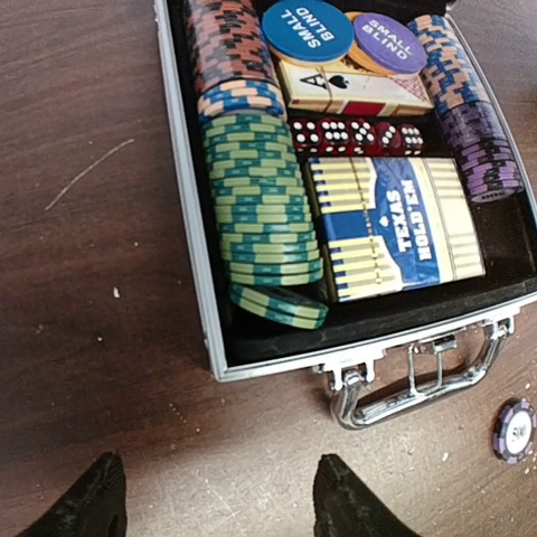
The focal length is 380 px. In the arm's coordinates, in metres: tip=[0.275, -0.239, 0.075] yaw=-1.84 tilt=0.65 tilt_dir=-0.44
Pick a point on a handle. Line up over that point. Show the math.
Handle: at (354, 416)
Where the gripper would land: (199, 431)
Gap right in the picture ~ 0.069 m
Gap up in the picture ~ 0.006 m
Picture right, in the arm's axes = (cos(yaw), sin(yaw)) = (cos(-1.84), sin(-1.84)) = (-0.266, -0.964)
Picture up, in the arm's axes = (-sin(yaw), cos(yaw)) = (0.964, -0.266)
Move = gap right * picture right + gap up * picture up = 0.069 * (-0.266, -0.964) + 0.006 * (0.964, -0.266) = (-0.013, -0.068) m
Target = tip + move = (0.275, -0.239) + (-0.013, -0.068) = (0.262, -0.307) m
Length of the move = sqrt((-0.013)**2 + (-0.068)**2) = 0.069 m
Lined up to begin with (within 0.02 m)? 0.069 >= 0.02, so no
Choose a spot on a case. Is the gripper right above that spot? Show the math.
Case: at (421, 319)
Where the gripper would land: (199, 431)
Gap right in the picture ~ 0.088 m
Gap up in the picture ~ 0.047 m
Picture right, in the arm's axes = (cos(yaw), sin(yaw)) = (cos(-1.84), sin(-1.84)) = (-0.266, -0.964)
Picture up, in the arm's axes = (-sin(yaw), cos(yaw)) = (0.964, -0.266)
Move = gap right * picture right + gap up * picture up = 0.088 * (-0.266, -0.964) + 0.047 * (0.964, -0.266) = (0.022, -0.097) m
Target = tip + move = (0.275, -0.239) + (0.022, -0.097) = (0.297, -0.336) m
Length of the move = sqrt(0.022**2 + (-0.097)**2) = 0.099 m
Lined up (within 0.02 m)? 0.099 >= 0.02, so no
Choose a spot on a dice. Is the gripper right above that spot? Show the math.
Dice: at (307, 131)
Where the gripper would land: (199, 431)
Gap right in the picture ~ 0.048 m
Gap up in the picture ~ 0.139 m
Picture right, in the arm's axes = (cos(yaw), sin(yaw)) = (cos(-1.84), sin(-1.84)) = (-0.266, -0.964)
Picture up, in the arm's axes = (-sin(yaw), cos(yaw)) = (0.964, -0.266)
Move = gap right * picture right + gap up * picture up = 0.048 * (-0.266, -0.964) + 0.139 * (0.964, -0.266) = (0.121, -0.083) m
Target = tip + move = (0.275, -0.239) + (0.121, -0.083) = (0.396, -0.322) m
Length of the move = sqrt(0.121**2 + (-0.083)**2) = 0.147 m
Lined up (within 0.02 m)? 0.147 >= 0.02, so no
